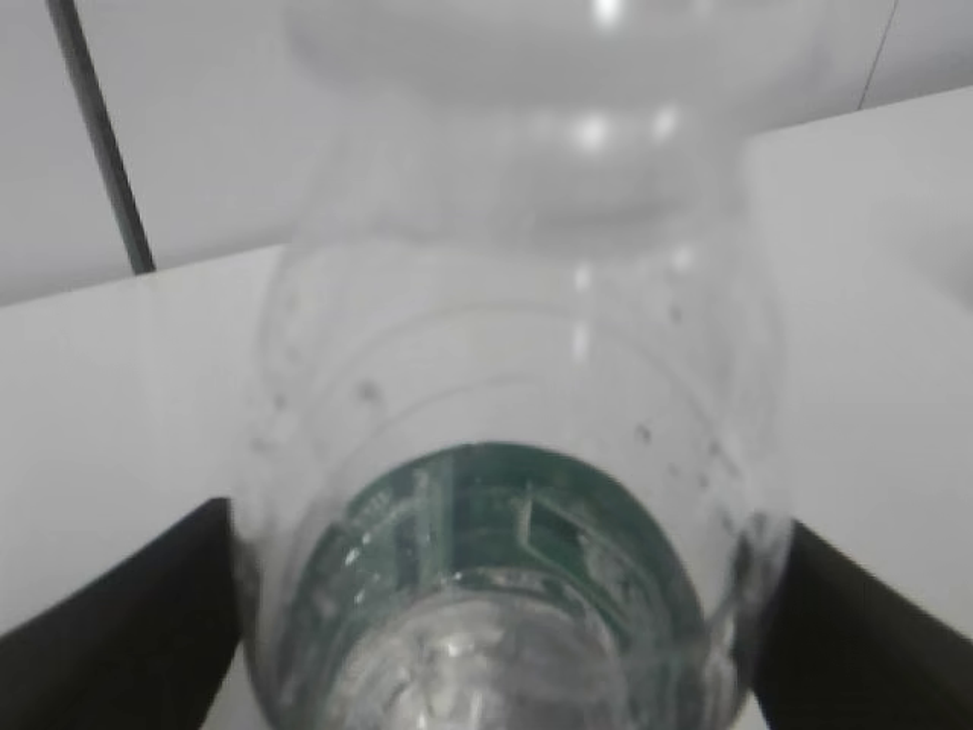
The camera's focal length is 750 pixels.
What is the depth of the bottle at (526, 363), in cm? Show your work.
Physical span: about 17.8 cm
Edges: (260, 351), (779, 376)
Apparent span = sqrt((779 - 260)^2 + (376 - 351)^2) = 520 px
Depth = focal length * physical span / apparent span = 750 * 17.8 / 520 = 25.7 cm
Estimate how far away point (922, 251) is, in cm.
31.1
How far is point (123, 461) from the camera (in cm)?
21.9
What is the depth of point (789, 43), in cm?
37.6
